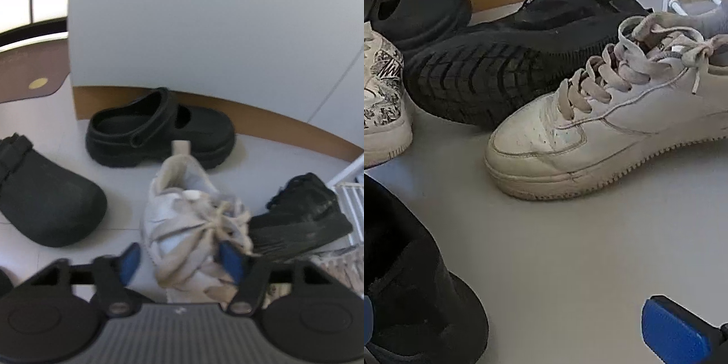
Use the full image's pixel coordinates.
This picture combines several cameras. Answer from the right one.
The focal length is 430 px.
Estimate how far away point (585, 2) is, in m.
0.423
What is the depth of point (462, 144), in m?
0.473
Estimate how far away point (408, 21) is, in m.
0.548
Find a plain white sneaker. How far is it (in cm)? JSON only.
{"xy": [637, 112], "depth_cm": 32.0}
